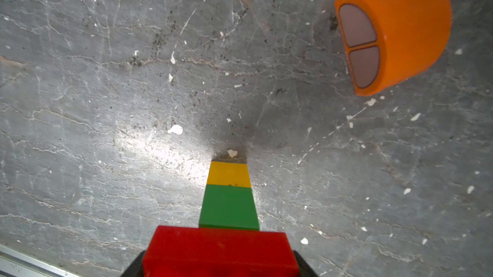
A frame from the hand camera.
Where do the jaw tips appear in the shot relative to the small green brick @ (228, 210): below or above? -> Below
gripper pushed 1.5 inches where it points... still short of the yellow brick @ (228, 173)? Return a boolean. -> True
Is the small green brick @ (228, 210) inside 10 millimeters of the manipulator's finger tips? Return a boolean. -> False
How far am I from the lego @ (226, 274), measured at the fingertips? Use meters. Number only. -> 0.017
